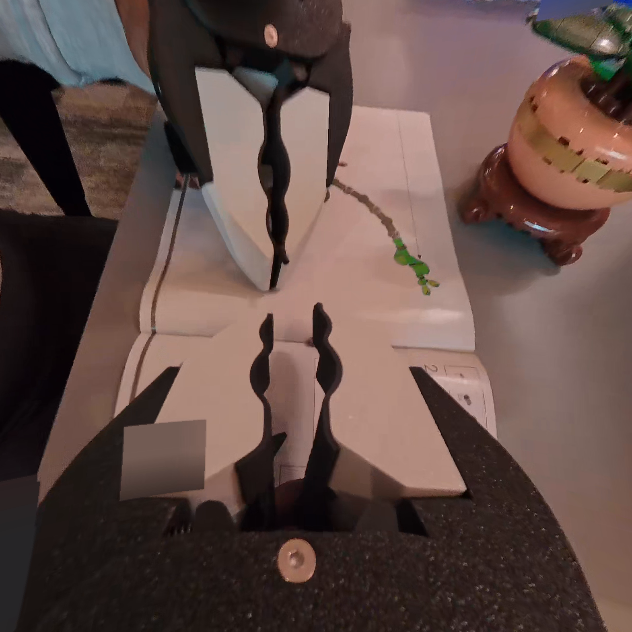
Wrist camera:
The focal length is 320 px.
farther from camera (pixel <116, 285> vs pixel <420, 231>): pixel <420, 231>
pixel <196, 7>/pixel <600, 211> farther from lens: pixel <600, 211>
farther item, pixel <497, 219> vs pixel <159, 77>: pixel <497, 219>
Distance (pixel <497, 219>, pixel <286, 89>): 15.7 cm
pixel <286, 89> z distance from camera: 16.1 cm
